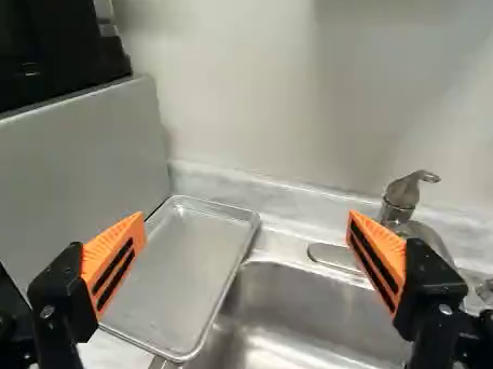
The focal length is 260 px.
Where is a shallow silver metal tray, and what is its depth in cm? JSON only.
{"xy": [165, 305], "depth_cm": 40.2}
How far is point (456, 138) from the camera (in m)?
0.424
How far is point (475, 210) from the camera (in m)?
0.464
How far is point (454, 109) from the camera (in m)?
0.406
